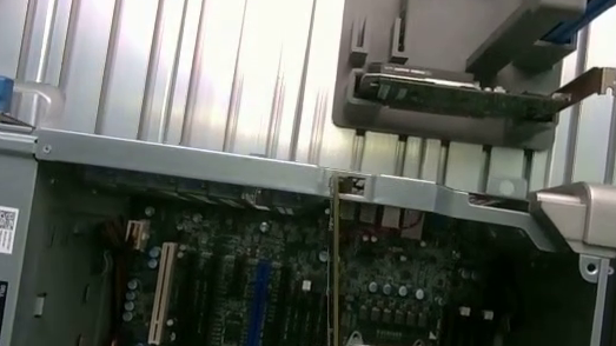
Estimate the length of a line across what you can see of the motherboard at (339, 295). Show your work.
True span ≈ 31.8 cm
Edges: (118, 320), (484, 280)
Span in the image = √((484 − 118)² + (320 − 280)²) = 368 px
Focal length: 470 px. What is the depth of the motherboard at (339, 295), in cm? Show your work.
Depth = focal length × true span / span in the image = 470 × 31.8 / 368 = 40.6 cm
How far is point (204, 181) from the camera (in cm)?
28.4
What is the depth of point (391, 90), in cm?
36.7
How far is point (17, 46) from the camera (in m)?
0.42
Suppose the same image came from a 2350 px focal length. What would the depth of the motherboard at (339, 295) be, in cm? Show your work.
Depth = focal length × true span / span in the image = 2350 × 31.8 / 368 = 203.1 cm
